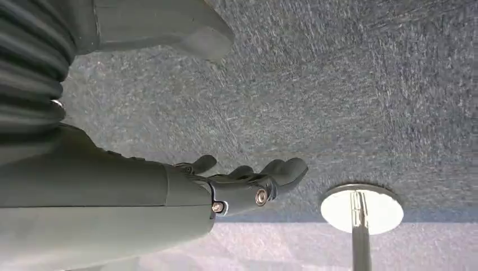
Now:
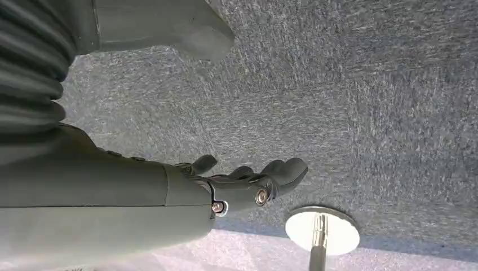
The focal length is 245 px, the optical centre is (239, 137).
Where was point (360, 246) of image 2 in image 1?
[404, 221]
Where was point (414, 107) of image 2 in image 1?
[451, 56]
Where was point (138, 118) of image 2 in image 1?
[157, 120]
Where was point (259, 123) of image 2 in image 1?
[279, 105]
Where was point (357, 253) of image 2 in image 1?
[402, 229]
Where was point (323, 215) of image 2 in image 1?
[359, 193]
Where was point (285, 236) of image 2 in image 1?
[322, 220]
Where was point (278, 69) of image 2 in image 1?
[293, 41]
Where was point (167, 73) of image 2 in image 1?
[179, 67]
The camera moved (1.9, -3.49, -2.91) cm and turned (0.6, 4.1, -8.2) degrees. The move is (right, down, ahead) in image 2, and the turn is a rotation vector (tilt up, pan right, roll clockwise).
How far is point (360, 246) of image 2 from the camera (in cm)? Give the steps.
Same point in image 1: (404, 221)
Lens distortion: small
With the camera's turn undone = (404, 221) rotated by (-0.6, -4.1, 8.2) degrees = (367, 241)
Shift in x = 367 - 360 = 7 px, too small to triangulate
Depth by eye ≈ 106.4 cm
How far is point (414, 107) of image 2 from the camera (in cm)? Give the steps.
Same point in image 1: (451, 56)
Lens distortion: small
With the camera's turn undone = (451, 56) rotated by (-0.6, -4.1, 8.2) degrees = (430, 91)
Shift in x = 430 - 414 = 16 px
Pixels from centre = 430 - 239 = 191 px
Depth = (focal length * move right - pixels from centre * move ahead) / shift = (245 * 1.9 - 191 * (-2.91)) / 16 = (465.5 - (-555.81)) / 16 = 1021.31 / 16 = 63.8 cm
